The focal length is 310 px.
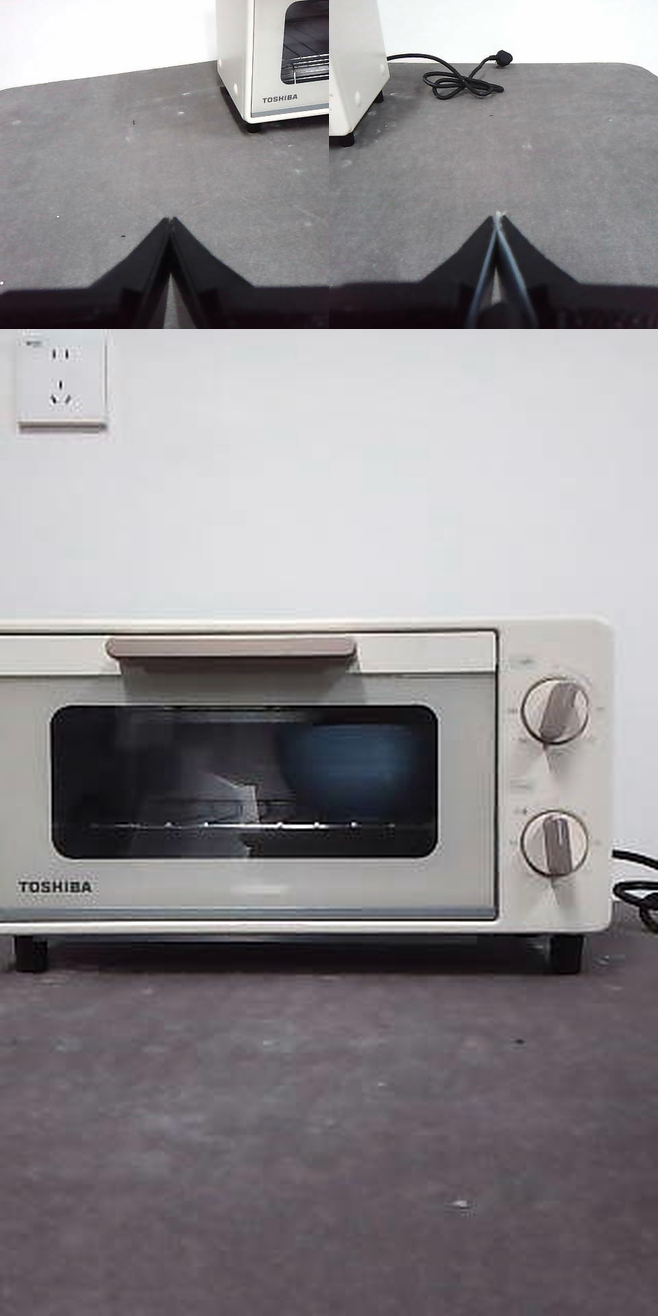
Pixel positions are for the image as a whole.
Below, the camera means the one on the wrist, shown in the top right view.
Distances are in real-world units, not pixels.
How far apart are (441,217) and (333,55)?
20.7cm

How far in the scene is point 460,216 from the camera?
30.2 cm

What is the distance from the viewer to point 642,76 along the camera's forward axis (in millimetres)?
680

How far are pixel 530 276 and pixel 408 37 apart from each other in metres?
0.718

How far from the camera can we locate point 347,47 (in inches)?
14.36

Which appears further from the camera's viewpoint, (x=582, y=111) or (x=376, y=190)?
(x=582, y=111)

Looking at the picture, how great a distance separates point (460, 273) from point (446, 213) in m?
0.227

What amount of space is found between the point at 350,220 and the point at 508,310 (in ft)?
0.791

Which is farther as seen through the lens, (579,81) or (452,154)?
(579,81)

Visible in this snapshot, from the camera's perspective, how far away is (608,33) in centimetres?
70.5

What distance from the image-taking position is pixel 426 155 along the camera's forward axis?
0.393 m

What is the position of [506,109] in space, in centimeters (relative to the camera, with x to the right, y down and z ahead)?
(2.3, -9.2, 51.8)

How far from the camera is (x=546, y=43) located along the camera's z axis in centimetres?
71.6

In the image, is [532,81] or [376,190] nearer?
[376,190]

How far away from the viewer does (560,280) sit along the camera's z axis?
8.0 cm

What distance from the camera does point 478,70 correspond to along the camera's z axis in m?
0.685

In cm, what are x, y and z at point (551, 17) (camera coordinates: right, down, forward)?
(12.8, -32.5, 68.2)
